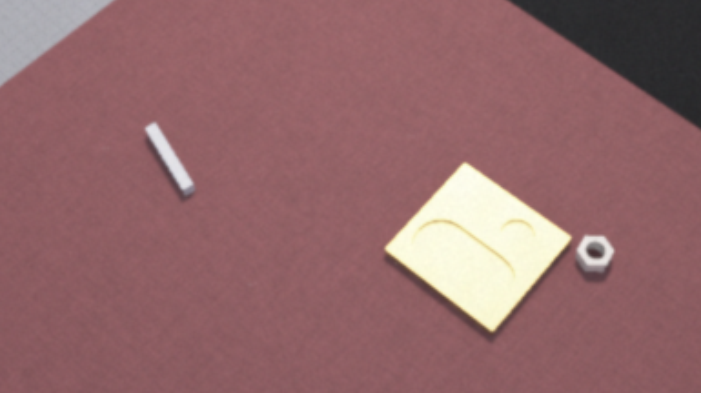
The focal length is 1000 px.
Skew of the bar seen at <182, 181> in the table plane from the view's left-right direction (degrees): 58°
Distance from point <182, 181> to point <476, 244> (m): 0.26 m
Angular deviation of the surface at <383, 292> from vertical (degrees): 90°
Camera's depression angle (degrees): 62°
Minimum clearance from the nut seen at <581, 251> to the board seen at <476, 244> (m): 0.01 m
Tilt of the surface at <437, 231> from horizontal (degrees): 2°
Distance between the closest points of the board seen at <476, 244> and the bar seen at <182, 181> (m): 0.18 m
